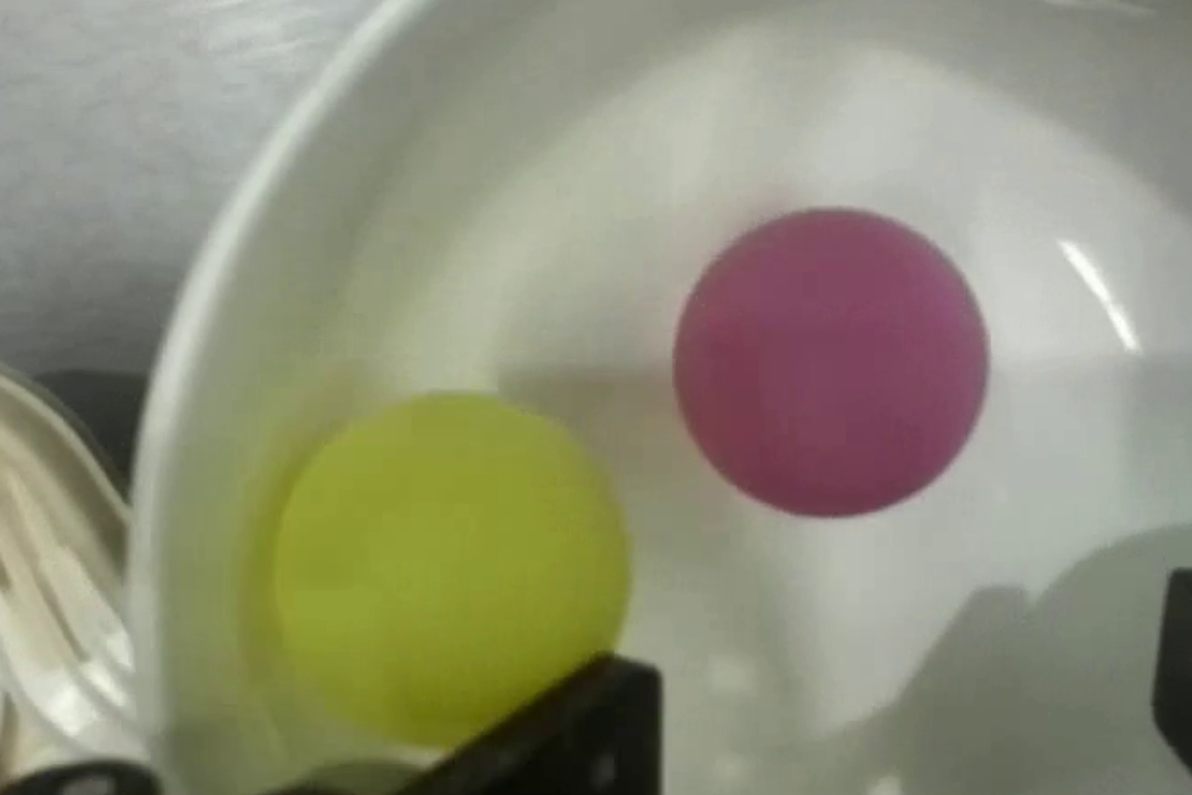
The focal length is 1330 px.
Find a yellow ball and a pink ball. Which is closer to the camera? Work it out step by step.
Yellow ball: pixel (448, 580), depth: about 14.1 cm
Pink ball: pixel (836, 363), depth: about 18.2 cm
Depths: 14.1 < 18.2
Answer: yellow ball
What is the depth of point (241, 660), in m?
0.152
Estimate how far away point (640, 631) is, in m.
0.197
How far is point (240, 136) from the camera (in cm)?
19.0
